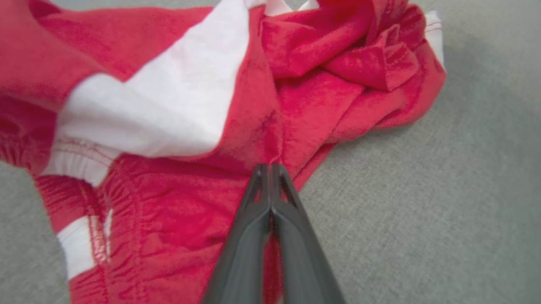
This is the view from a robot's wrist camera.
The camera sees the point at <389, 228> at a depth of 5.3in.
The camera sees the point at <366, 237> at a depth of 5.2in.
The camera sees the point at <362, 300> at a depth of 4.5in.
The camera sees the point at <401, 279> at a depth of 4.8in.
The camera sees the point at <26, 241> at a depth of 4.3in.
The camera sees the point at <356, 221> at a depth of 5.3in.
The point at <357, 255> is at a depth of 4.9in.
